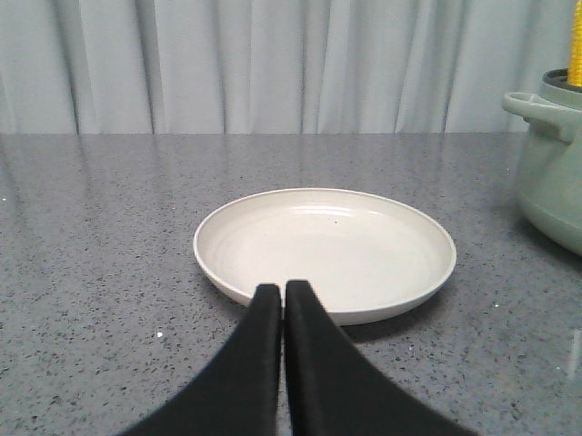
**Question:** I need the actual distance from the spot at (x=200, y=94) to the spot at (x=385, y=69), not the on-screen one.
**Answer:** ~302 mm

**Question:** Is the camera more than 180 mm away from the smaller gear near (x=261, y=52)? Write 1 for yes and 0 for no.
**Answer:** not visible

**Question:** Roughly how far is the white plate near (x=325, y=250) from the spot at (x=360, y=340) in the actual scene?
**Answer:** ~105 mm

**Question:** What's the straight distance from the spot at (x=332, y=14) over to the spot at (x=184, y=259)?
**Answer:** ~476 mm

